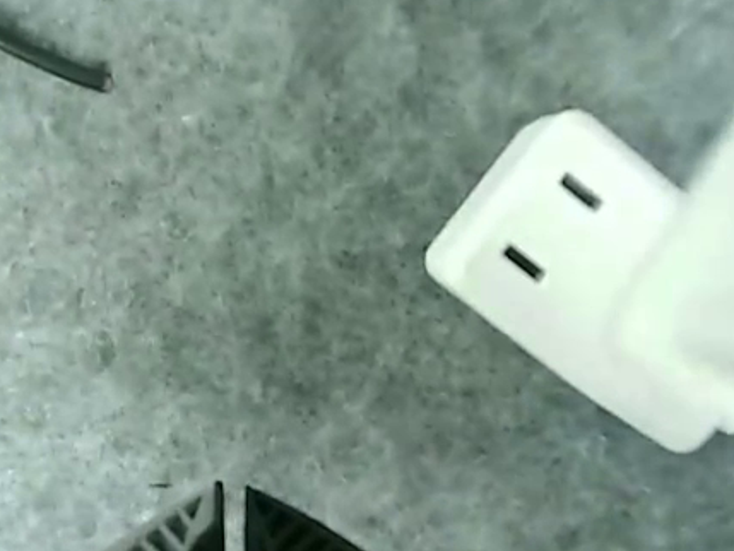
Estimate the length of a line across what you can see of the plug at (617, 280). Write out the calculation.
Real size ≈ 2.8 cm
Edges: (549, 367), (680, 200)
Size in pixels = √((680 − 549)² + (367 − 200)²) = 212 px
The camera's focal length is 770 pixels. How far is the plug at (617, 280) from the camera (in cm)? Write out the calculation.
Depth = focal length × real size / size in pixels = 770 × 2.8 / 212 = 10.2 cm
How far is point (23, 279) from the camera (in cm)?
14.4
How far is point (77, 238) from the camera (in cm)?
14.1
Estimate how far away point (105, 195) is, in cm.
13.9
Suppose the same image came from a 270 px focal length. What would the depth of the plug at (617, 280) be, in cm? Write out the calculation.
Depth = focal length × real size / size in pixels = 270 × 2.8 / 212 = 3.6 cm
